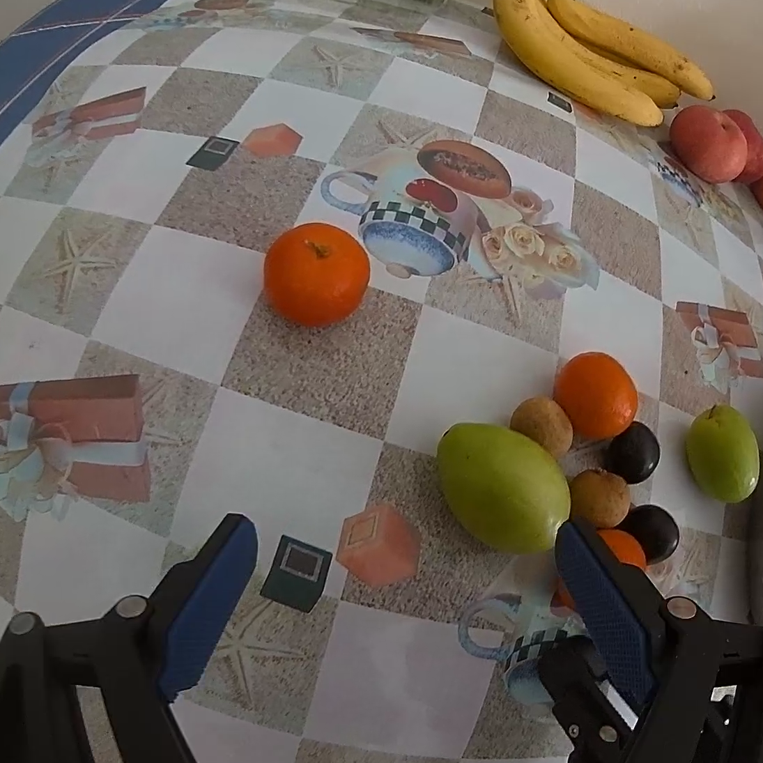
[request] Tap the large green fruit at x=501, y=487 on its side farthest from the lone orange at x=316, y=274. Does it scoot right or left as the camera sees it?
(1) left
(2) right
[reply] 1
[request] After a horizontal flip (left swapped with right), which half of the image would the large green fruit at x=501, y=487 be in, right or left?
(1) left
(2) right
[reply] 1
